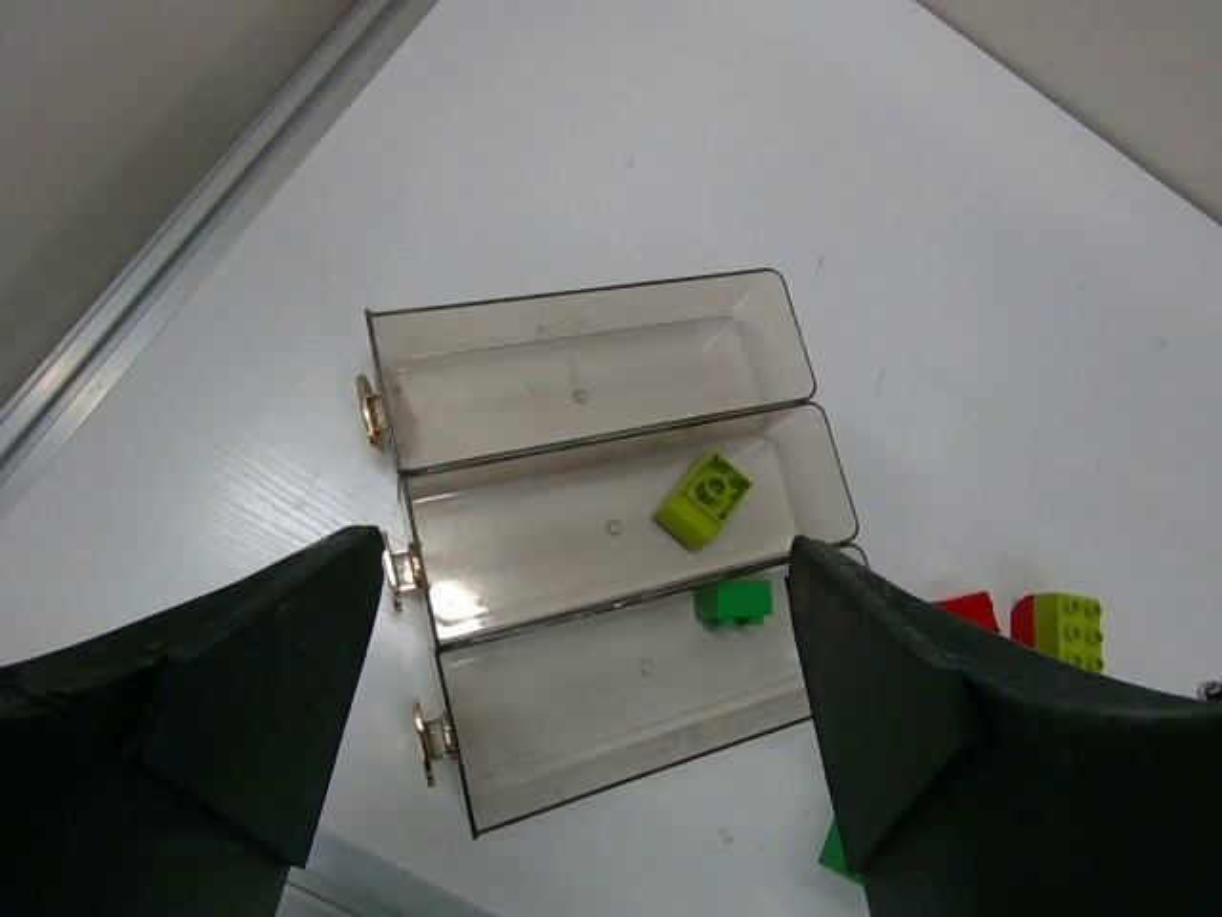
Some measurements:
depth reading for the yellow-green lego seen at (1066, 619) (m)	0.448
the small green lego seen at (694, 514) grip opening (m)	0.033
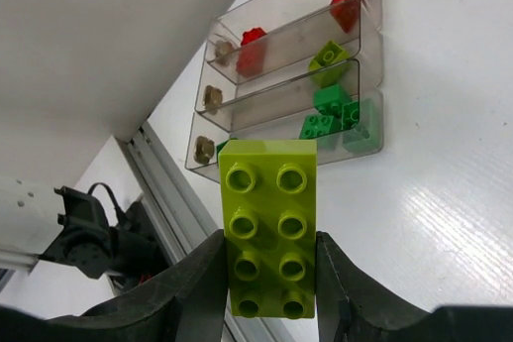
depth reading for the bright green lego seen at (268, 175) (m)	0.123
